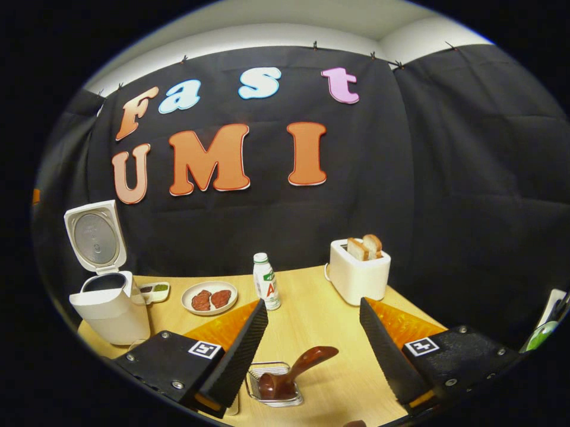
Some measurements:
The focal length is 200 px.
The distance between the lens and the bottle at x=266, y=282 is 45.1 cm.
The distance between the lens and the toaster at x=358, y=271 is 40.6 cm.
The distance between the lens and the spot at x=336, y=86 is 72.7 cm.
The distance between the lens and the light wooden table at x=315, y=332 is 36.0 cm.
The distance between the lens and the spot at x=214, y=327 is 9.3 cm.
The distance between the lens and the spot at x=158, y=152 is 67.7 cm.
